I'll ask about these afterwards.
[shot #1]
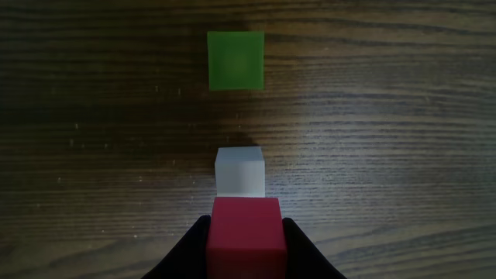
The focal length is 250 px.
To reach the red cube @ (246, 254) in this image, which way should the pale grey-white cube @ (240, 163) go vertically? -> Down
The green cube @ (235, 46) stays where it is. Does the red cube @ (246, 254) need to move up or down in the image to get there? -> Up
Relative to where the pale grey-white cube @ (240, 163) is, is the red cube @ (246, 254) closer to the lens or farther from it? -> Closer
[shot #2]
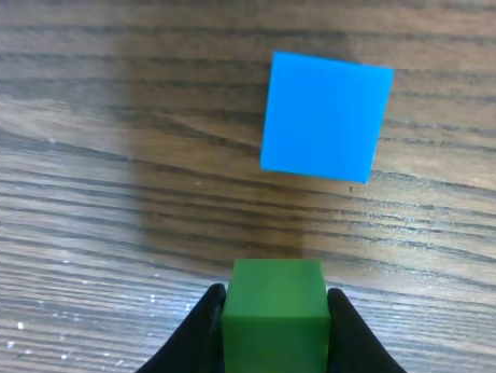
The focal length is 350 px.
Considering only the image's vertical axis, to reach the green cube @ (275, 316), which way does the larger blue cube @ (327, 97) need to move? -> Down
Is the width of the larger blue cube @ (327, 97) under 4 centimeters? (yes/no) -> Yes
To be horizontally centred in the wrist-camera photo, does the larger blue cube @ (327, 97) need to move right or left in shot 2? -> Left
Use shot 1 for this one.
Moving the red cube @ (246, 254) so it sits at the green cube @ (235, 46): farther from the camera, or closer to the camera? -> Farther
